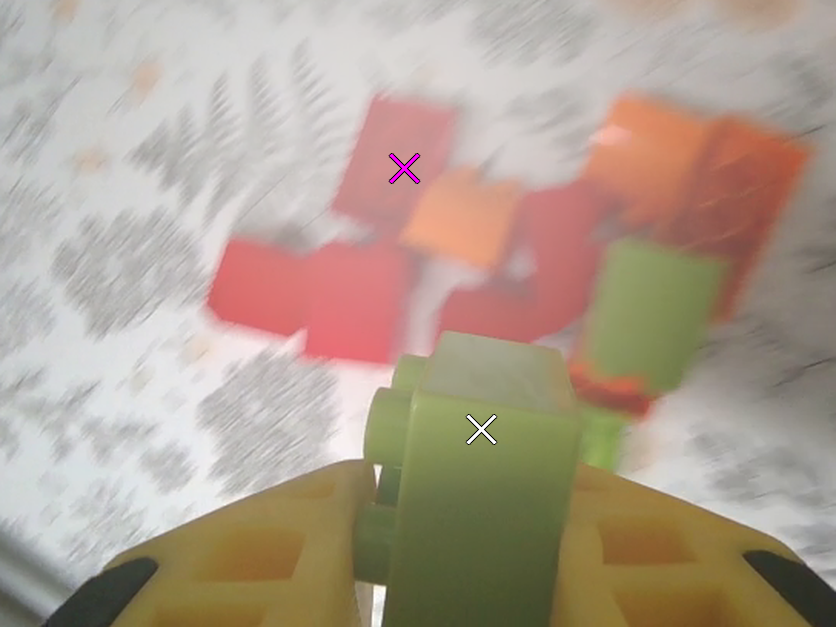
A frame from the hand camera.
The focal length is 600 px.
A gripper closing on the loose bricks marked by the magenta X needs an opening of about 1.3in.
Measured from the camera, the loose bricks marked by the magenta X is 8.4in away.
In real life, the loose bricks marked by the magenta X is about 1.9in long.
